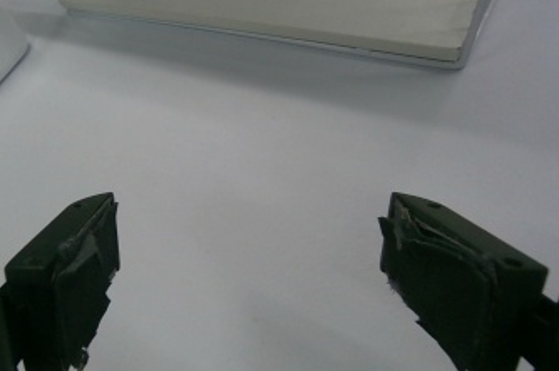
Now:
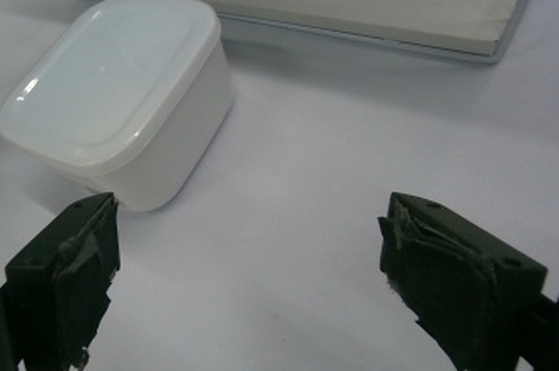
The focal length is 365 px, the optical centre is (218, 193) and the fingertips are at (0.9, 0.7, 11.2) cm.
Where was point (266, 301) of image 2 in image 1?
[259, 302]
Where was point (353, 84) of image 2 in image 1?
[326, 90]
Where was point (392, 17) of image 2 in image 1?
[360, 27]
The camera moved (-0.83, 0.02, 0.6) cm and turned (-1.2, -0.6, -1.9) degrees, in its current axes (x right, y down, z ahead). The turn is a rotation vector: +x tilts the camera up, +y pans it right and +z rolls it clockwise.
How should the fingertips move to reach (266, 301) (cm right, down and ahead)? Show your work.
Same point in image 1: (259, 302)
Lens distortion: small
With the camera's turn undone = (259, 302) rotated by (1.2, 0.6, 1.9) degrees = (259, 295)
Disparity in x = 259 - 266 = -7 px, too small to triangulate
Estimated depth: about 18.1 cm
Right of the camera = (x - centre x) * depth / focal length = (266 - 218) * 18.1 / 365 = 2.4 cm
Down from the camera = (y - centre y) * depth / focal length = (301 - 193) * 18.1 / 365 = 5.4 cm
From the fingertips = (right, down, depth) - fingertips = (2.4, 5.4, 18.1) - (0.9, 0.7, 11.2) = (1.5, 4.7, 6.9) cm
Between the fingers? no
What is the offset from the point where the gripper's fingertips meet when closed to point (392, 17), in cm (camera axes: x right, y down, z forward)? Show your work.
Same point in image 1: (360, 27)
Lens distortion: small, but the point shifts too little to triangulate reliably
Estimated depth: about 22.8 cm
Right of the camera: about 11.0 cm
Down from the camera: about -11.1 cm
From the fingertips = (right, down, depth) - fingertips = (11.0, -11.1, 22.8) - (0.9, 0.7, 11.2) = (10.1, -11.8, 11.6) cm
Between the fingers? no
